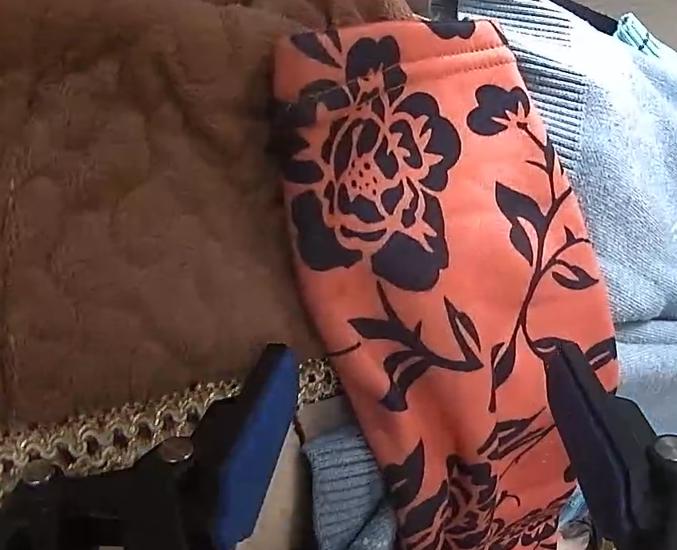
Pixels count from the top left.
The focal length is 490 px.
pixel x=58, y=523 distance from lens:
6.3 cm
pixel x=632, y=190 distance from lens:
17.0 cm
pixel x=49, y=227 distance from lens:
7.1 cm
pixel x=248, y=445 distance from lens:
8.4 cm
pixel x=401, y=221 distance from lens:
13.3 cm
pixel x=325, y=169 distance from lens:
11.7 cm
